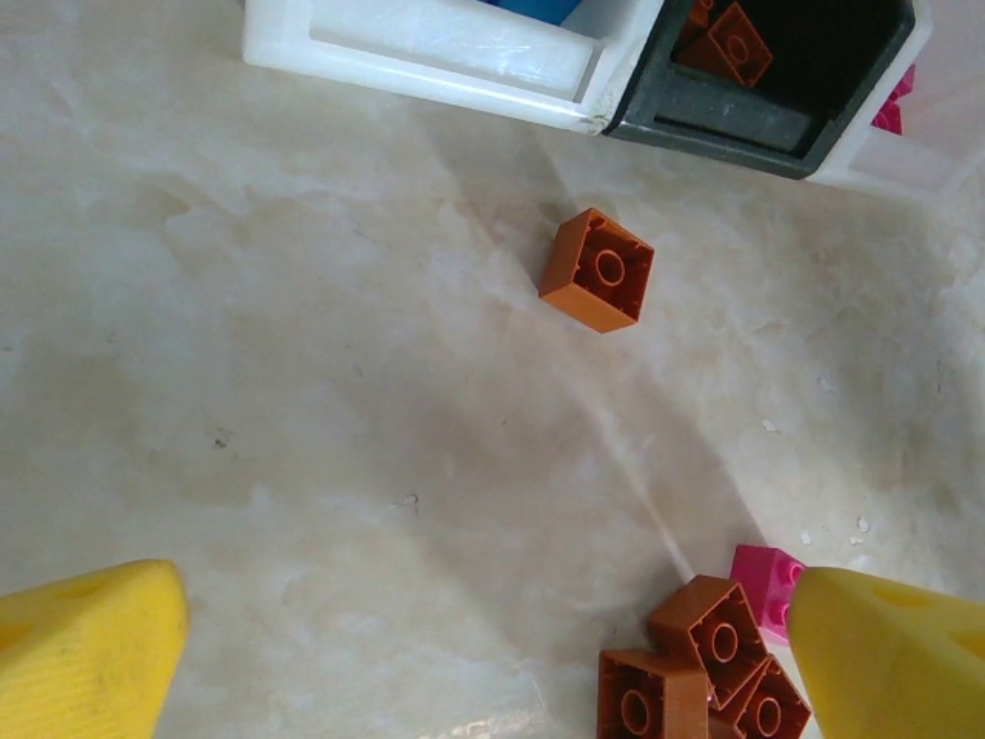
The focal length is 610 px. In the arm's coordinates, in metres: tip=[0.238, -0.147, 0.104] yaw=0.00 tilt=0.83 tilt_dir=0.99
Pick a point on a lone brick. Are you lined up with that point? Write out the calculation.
Lone brick: at (599, 270)
Spot straight below the gripper: (318, 552)
Error right in the image: about 0.090 m
Error up in the image: about 0.098 m
Image right, in the arm's axes = (cos(yaw), sin(yaw)) = (cos(0.00), sin(0.00)) = (1.000, 0.000)
Image up, in the arm's axes = (-sin(yaw), cos(yaw)) = (0.000, 1.000)
Move = error right * image right + error up * image up = 0.090 * (1.000, 0.000) + 0.098 * (0.000, 1.000) = (0.090, 0.098) m
Target = tip + move = (0.238, -0.147) + (0.090, 0.098) = (0.328, -0.049) m
Distance to move = sqrt(0.090^2 + 0.098^2) = 0.133 m
Lined up (within 0.02 m)? 0.133 >= 0.02, so no
